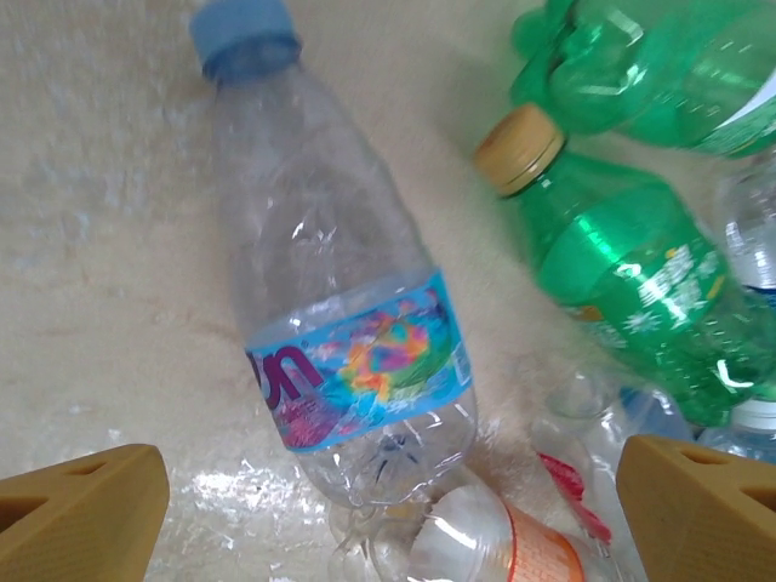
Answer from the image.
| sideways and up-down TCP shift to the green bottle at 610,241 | Right: 0.077 m, up: 0.015 m |
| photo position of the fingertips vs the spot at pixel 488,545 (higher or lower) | Higher |
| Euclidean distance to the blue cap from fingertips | 0.122 m |
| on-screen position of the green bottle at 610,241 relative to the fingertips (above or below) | Above |
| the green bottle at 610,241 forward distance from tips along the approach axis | 0.084 m |
